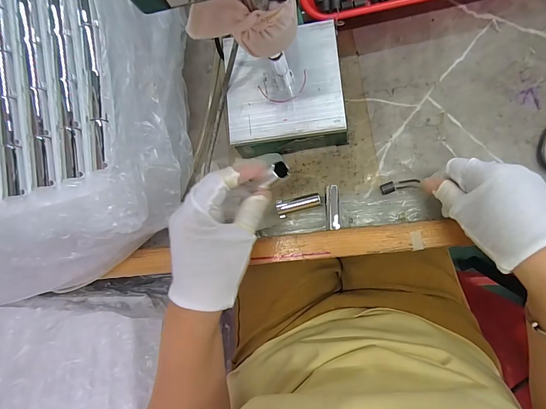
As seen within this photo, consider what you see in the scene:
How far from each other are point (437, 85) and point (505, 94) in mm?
72

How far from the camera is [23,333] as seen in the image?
0.467 meters

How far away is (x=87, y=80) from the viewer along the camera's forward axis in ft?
1.024

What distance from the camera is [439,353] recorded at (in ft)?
0.994

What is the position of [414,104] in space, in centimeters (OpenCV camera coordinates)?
(16.2, -11.3, 34.9)

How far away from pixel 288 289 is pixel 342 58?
0.969ft

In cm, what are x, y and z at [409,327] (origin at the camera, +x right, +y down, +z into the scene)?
(15.5, 13.9, 34.5)

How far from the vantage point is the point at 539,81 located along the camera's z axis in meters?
0.324

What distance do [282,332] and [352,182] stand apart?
20.8cm

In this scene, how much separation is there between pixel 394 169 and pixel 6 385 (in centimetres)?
57.1

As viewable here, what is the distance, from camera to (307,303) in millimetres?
420

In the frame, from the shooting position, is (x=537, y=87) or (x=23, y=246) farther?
(x=537, y=87)

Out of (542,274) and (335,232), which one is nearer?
(542,274)

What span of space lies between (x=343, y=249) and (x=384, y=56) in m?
0.229

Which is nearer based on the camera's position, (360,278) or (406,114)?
(406,114)

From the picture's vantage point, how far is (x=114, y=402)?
0.412 metres

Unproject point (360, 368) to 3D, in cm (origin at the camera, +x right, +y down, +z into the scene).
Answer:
(8.1, 15.1, 28.6)

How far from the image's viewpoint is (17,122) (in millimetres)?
318

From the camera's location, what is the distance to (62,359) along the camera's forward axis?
0.432m

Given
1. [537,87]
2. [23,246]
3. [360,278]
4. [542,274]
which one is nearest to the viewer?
[542,274]

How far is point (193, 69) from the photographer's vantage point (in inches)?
15.72

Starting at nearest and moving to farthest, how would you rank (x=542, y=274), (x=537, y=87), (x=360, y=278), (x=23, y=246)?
1. (x=542, y=274)
2. (x=23, y=246)
3. (x=537, y=87)
4. (x=360, y=278)

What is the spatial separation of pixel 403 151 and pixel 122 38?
1.002ft
